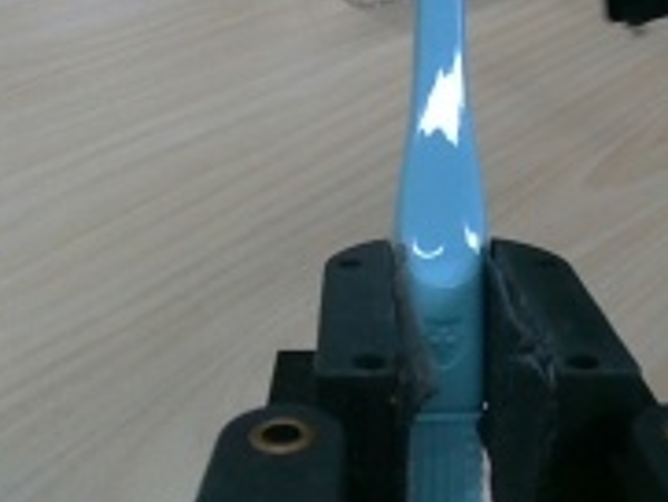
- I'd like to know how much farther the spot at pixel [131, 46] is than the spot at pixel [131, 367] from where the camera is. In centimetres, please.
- Approx. 11.1 cm
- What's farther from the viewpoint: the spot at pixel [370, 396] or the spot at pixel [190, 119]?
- The spot at pixel [190, 119]
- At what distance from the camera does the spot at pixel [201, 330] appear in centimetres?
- Approx. 23.6 cm
